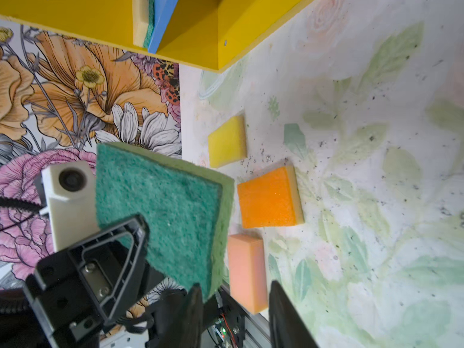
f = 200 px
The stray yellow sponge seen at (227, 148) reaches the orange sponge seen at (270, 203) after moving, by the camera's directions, 6 centimeters right, 8 centimeters down and 10 centimeters back.
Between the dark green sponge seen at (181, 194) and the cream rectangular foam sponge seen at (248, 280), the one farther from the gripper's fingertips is the cream rectangular foam sponge.
